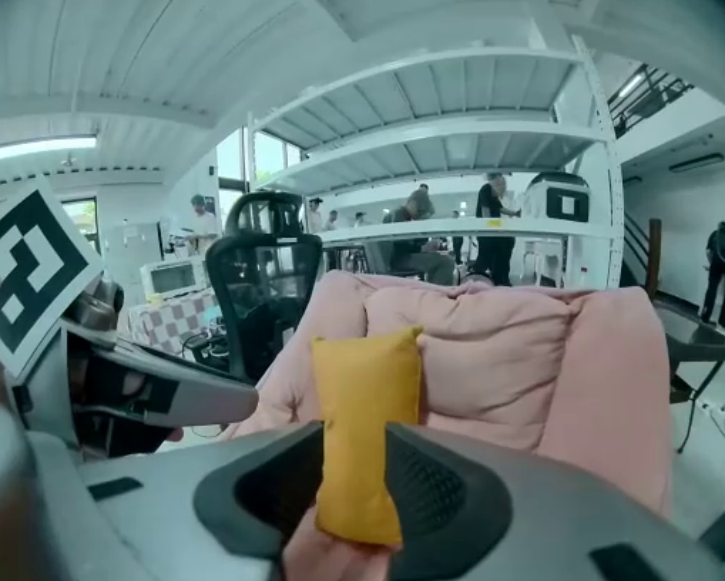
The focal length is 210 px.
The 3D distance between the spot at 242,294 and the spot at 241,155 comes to 5.752 m.
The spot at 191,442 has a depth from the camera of 0.859 m.
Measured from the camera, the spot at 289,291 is 0.840 m away.
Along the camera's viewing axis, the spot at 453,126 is 0.771 m out.
